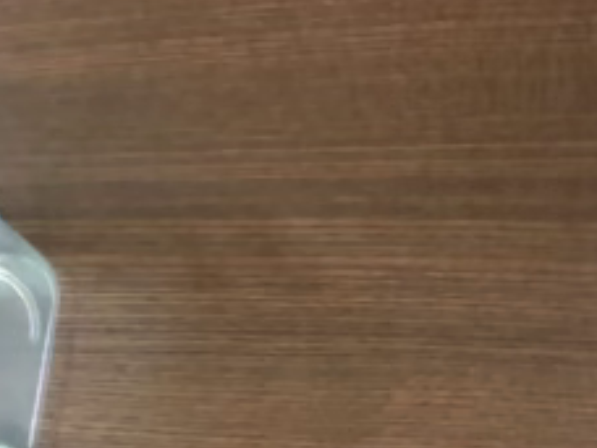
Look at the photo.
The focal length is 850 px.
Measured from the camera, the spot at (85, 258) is 27.6 cm away.
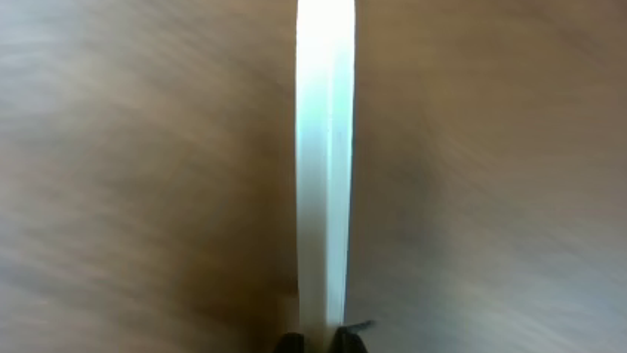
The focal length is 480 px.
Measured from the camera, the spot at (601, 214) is 13.2 cm away.
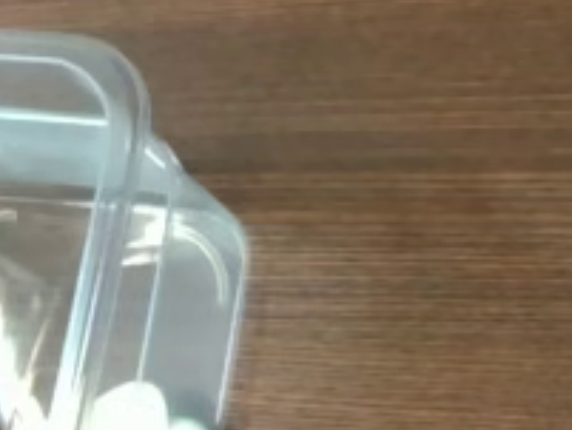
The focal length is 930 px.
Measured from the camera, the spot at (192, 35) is 31.2 cm away.
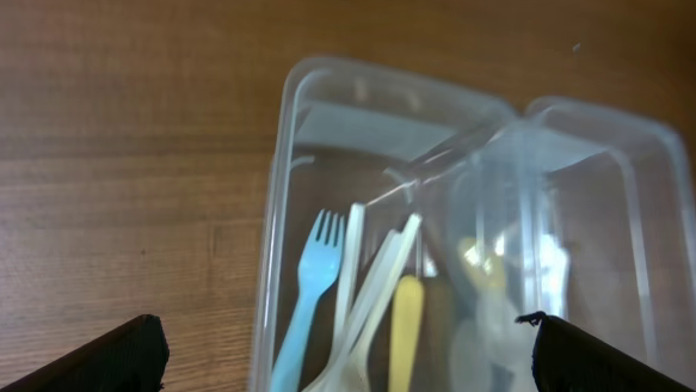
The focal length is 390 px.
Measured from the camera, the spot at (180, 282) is 23.1 cm away.
